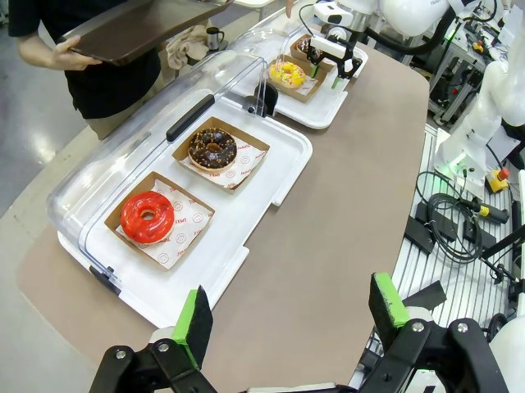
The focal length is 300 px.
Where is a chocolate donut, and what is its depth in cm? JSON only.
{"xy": [212, 151], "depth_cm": 54.6}
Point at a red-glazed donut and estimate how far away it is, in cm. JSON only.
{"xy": [144, 231], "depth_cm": 44.2}
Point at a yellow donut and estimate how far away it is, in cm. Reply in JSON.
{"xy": [287, 74], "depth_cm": 70.3}
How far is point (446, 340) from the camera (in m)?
0.085
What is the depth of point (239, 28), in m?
2.452
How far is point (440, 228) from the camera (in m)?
0.732
